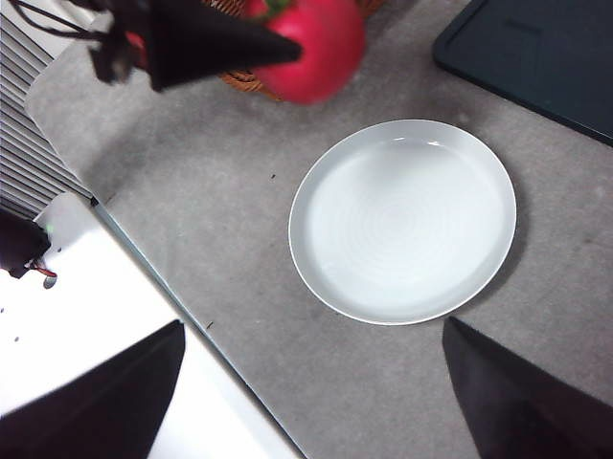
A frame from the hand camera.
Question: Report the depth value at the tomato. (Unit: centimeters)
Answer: 25.8 centimeters.

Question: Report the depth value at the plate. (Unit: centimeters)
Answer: 36.7 centimeters.

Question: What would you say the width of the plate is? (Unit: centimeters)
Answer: 18.5 centimeters.

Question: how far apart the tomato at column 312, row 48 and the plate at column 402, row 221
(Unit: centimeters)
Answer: 16.7 centimeters.

